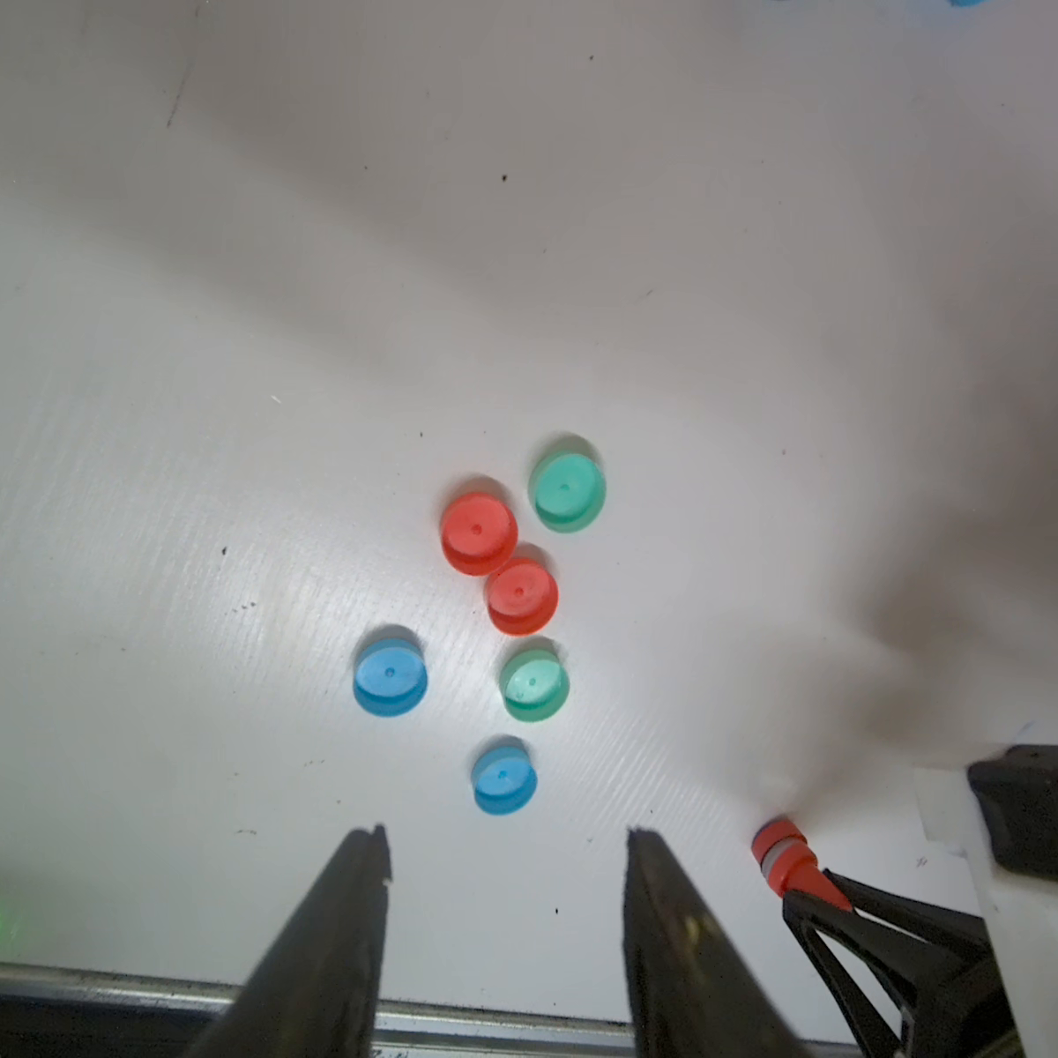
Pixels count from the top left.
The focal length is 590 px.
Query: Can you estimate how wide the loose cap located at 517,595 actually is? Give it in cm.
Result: 2.7
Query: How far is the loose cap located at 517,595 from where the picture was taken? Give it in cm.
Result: 21.3
